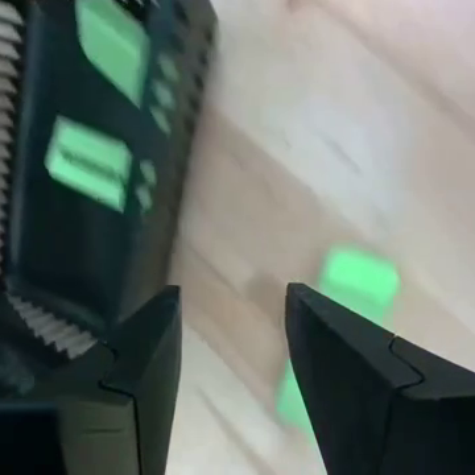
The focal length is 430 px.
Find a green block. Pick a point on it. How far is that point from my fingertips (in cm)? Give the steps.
Where the fingertips would meet: at (243, 308), depth ≈ 10.9 cm
Green block: at (87, 157), depth ≈ 15.7 cm
Forward = object depth - fingertip depth = 15.7 - 10.9 = 4.8 cm
Right of the fingertips ≈ -5.2 cm
Down from the fingertips ≈ -4.7 cm
Straight-line distance = √(forward² + right² + down²) = √(4.8² + (-5.2)² + (-4.7)²) = 8.5 cm
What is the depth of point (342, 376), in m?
0.08
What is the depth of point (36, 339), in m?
0.18
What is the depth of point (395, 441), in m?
0.06
